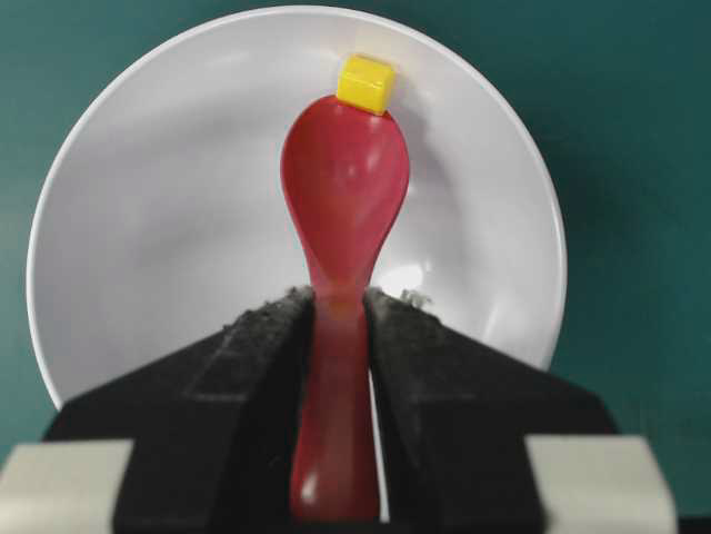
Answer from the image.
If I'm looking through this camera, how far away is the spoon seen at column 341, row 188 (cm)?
19.0 centimeters
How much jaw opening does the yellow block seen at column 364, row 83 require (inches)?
0.6 inches
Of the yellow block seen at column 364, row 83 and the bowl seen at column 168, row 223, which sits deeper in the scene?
The bowl
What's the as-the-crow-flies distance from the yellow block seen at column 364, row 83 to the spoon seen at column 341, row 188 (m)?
0.031 meters
